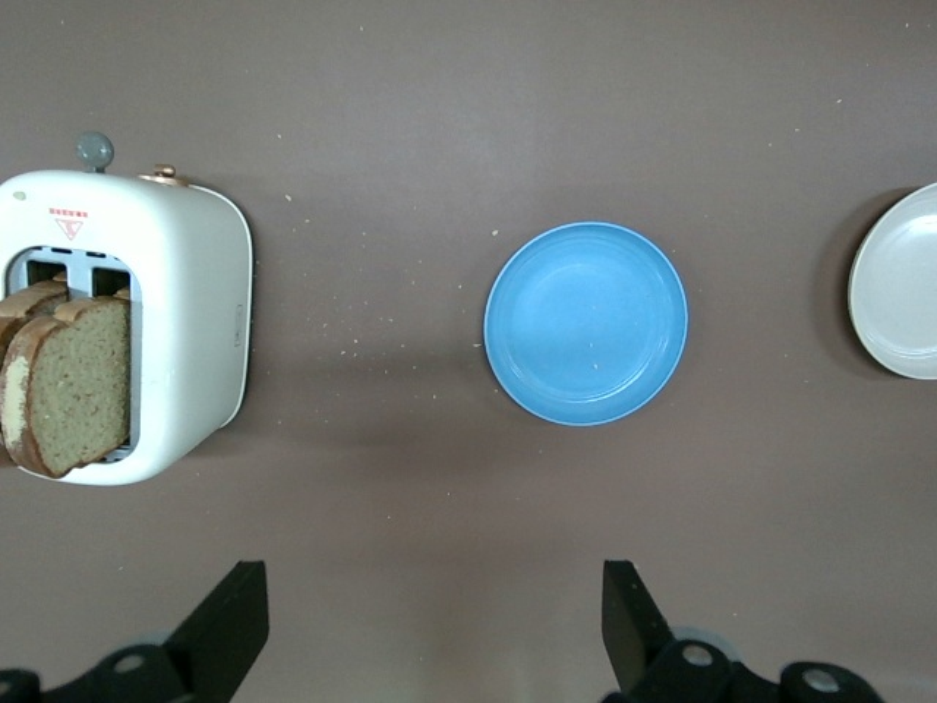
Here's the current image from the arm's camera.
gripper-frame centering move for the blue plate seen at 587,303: 12 centimeters to the right / 8 centimeters up
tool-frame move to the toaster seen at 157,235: 20 centimeters to the left / 13 centimeters up / 23 centimeters forward
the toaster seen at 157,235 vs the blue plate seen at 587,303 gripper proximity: The toaster
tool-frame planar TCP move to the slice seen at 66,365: 24 centimeters to the left / 4 centimeters up
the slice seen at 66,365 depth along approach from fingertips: 19 centimeters
